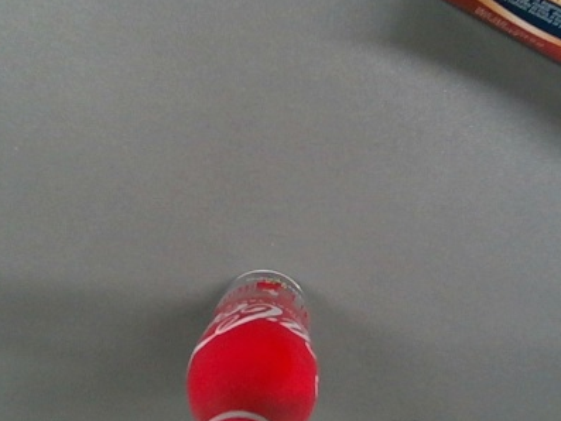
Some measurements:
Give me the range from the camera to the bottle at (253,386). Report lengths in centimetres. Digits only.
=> 18.4
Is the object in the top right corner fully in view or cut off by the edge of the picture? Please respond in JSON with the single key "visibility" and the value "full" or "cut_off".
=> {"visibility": "cut_off"}
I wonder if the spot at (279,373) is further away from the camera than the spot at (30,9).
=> No
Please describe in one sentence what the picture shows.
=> The picture shows a red drink container with white Coca-Cola lettering on a plain grey surface, with part of a red-orange and dark blue printed package visible in the top right corner.
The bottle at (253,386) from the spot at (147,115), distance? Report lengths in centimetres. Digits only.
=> 18.4
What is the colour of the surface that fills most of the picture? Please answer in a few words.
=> Plain grey.
